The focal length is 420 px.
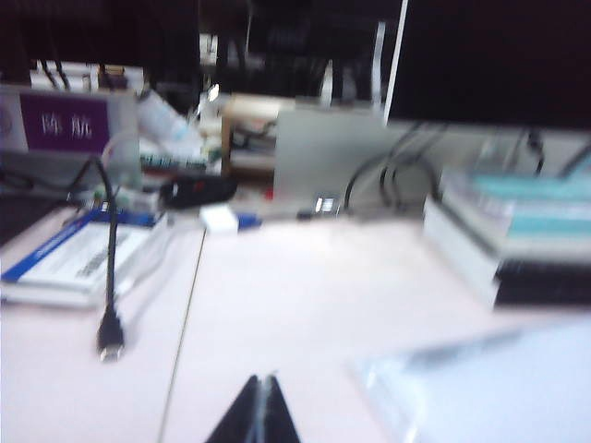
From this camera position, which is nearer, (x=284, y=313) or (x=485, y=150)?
(x=284, y=313)

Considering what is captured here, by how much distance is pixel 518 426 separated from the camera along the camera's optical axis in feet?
1.020

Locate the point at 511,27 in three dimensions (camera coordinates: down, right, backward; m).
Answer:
(-0.200, 0.212, -0.430)

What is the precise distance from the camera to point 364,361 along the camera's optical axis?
0.362 meters

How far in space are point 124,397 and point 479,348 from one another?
30.6cm

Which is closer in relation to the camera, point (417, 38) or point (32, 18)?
point (417, 38)

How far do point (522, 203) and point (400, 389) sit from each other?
274mm

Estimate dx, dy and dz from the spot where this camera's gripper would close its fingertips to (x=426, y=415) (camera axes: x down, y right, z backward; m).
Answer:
(0.106, 0.101, -0.219)

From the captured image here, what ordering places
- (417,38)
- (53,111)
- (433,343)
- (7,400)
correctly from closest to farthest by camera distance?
(7,400) → (433,343) → (417,38) → (53,111)

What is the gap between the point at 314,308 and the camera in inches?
16.81

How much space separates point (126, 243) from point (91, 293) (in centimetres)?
9.7

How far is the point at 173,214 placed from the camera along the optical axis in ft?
1.970

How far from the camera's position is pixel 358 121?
0.625 m

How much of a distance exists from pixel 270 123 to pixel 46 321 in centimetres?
43.1

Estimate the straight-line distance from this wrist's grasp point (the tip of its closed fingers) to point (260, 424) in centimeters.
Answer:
1.0

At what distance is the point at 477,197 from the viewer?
1.641 feet

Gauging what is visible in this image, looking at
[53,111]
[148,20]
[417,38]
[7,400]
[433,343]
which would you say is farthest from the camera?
[148,20]

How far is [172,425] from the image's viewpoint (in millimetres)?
290

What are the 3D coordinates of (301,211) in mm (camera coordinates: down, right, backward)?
(-17, -3, -642)

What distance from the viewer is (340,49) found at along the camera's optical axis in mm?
733

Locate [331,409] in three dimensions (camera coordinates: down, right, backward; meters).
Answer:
(0.139, 0.021, -0.313)

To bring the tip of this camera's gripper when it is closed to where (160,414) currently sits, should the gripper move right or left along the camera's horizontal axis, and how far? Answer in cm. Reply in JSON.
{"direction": "left", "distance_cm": 9.1}

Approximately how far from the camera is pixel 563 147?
59.2 centimetres

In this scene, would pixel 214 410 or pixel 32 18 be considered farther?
pixel 32 18

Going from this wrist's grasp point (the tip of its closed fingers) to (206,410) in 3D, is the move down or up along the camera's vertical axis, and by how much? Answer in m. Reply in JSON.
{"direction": "down", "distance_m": 0.097}

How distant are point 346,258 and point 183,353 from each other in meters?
0.246

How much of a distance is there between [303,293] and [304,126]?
279 millimetres
